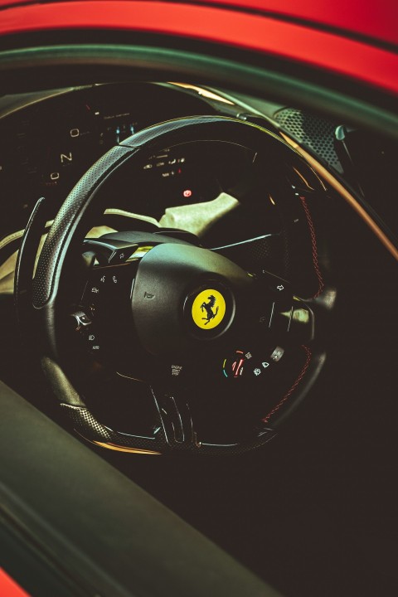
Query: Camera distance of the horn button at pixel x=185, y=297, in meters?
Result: 1.117 m
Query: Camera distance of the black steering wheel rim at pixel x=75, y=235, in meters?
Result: 1.022 m
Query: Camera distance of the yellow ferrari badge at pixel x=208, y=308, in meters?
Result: 1.134 m
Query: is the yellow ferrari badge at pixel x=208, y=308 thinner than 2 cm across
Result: No
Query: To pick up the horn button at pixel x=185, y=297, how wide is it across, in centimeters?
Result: 12.9 cm
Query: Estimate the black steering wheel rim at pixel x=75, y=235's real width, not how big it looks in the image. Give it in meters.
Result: 0.343 m
